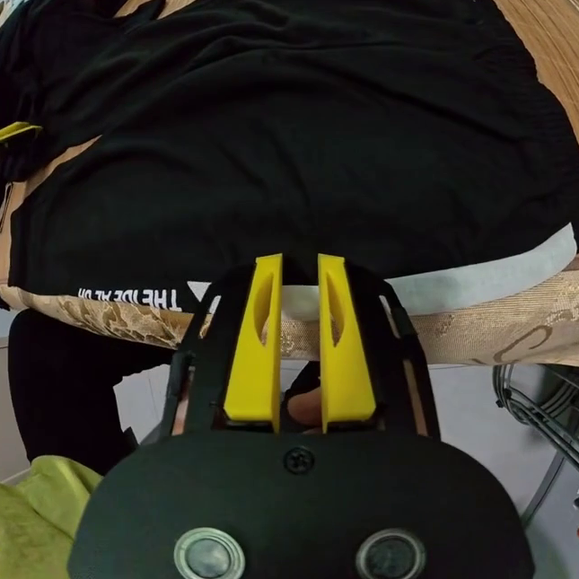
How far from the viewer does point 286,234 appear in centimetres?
21.3

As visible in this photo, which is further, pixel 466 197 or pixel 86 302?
pixel 86 302

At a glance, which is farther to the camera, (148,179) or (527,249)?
(148,179)

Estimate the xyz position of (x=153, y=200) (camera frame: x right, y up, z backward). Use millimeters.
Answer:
(-156, 97, -250)

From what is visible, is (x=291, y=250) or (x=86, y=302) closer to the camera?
(x=291, y=250)

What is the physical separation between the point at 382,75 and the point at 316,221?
5.88 inches

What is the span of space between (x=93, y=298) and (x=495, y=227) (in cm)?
45.0

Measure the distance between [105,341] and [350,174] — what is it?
56.5 cm

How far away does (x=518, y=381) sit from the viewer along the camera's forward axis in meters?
0.577

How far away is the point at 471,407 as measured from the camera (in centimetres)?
74.0

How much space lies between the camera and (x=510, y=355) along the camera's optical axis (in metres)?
0.208

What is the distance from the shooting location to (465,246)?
0.525ft

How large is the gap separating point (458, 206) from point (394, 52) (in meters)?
0.157

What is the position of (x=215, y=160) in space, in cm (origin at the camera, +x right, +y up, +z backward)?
(-7.6, 12.8, -22.4)

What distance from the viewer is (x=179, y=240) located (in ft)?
0.796

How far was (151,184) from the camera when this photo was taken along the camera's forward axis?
250 mm

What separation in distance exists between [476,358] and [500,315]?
6.7cm

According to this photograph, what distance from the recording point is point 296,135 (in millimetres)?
198

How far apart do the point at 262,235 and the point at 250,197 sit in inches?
1.49

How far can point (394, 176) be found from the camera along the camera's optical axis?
0.172m

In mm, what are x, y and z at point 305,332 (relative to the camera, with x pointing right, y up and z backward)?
(14, -39, -224)
